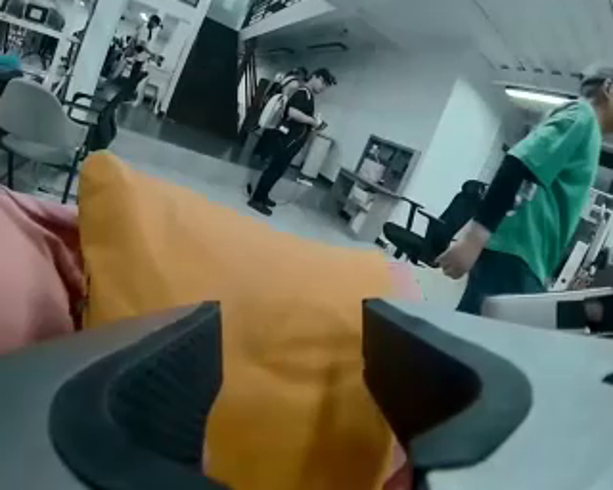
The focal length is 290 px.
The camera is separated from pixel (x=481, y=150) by 369.8 centimeters.
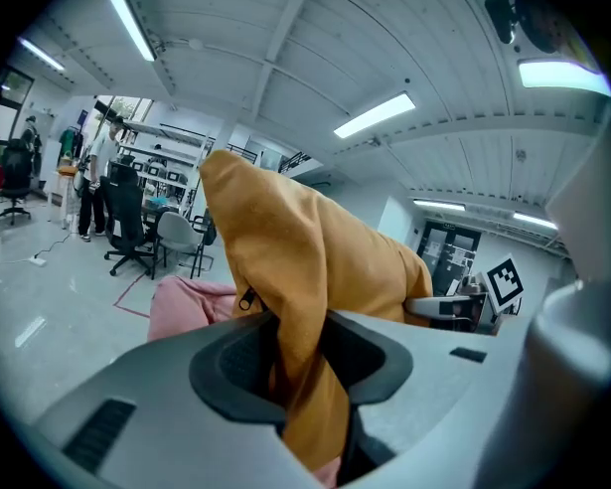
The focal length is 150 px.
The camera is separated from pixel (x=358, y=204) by 389.4 centimeters.
